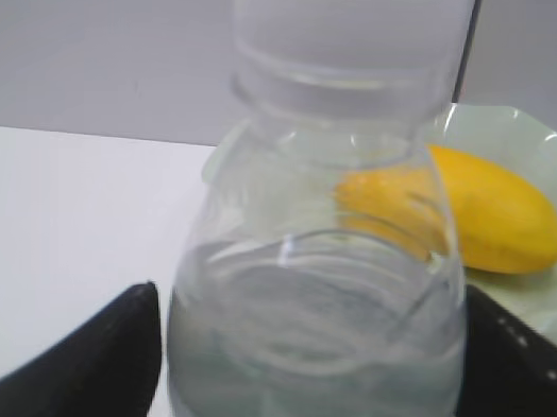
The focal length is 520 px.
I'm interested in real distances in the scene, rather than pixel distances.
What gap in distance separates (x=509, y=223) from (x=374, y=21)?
0.16 m

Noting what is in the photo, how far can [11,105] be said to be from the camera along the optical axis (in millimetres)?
407

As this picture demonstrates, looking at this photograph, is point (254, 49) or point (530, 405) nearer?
point (530, 405)

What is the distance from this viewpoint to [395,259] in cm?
26.7

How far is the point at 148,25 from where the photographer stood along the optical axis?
35.7cm

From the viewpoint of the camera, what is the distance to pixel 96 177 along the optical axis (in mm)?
343

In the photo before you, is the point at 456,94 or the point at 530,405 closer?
the point at 530,405

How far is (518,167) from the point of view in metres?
0.30

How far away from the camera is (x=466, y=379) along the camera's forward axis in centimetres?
10.6

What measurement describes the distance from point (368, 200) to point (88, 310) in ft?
0.53

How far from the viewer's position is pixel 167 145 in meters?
0.38

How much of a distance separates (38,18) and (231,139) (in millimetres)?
157

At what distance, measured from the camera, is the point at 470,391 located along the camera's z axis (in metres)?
0.10

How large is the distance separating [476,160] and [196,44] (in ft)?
0.68

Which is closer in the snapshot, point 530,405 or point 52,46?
point 530,405

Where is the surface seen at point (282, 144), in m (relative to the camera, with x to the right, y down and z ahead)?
(0.002, -0.041, 0.332)

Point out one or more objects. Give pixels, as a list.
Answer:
- water bottle (321, 264)

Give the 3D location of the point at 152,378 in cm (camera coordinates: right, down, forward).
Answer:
(-2.7, 3.7, 11.6)
